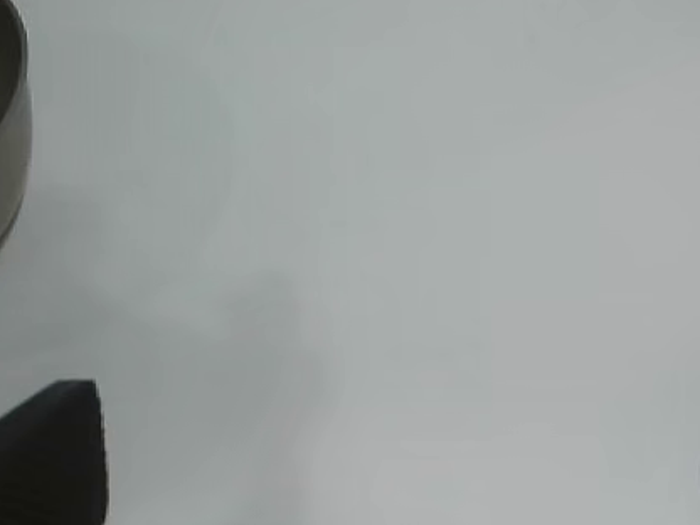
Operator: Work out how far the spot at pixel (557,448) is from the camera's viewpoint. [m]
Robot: 0.354m
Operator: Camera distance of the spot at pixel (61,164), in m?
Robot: 0.458m
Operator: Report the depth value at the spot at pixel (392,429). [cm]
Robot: 36.1cm
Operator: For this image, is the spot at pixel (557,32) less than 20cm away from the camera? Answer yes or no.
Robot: No
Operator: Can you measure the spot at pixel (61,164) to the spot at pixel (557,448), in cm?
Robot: 28.7cm
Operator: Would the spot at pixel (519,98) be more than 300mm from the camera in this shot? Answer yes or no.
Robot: Yes
